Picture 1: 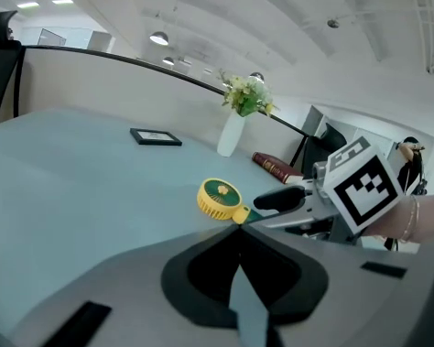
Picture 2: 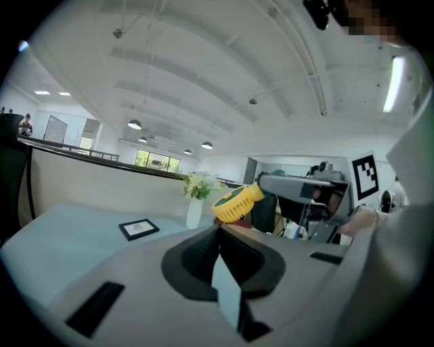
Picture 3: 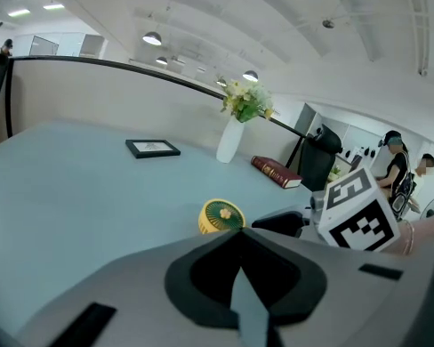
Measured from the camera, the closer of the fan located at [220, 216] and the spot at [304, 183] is the fan located at [220, 216].
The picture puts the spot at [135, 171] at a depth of 0.3 metres.
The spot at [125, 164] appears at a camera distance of 0.3 metres.
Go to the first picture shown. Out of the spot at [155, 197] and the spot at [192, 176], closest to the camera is the spot at [155, 197].
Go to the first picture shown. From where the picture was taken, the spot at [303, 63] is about 2.9 metres away.
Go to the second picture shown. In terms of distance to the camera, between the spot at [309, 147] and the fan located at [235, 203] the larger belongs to the spot at [309, 147].
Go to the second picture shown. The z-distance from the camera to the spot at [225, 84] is 2.5 metres.
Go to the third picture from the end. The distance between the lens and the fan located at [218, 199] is 0.2 metres.
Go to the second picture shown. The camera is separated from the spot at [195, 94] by 3.0 metres.
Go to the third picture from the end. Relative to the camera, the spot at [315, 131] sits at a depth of 3.8 metres.
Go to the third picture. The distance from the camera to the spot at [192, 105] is 0.5 metres.
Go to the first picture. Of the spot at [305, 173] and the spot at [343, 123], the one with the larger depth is the spot at [343, 123].
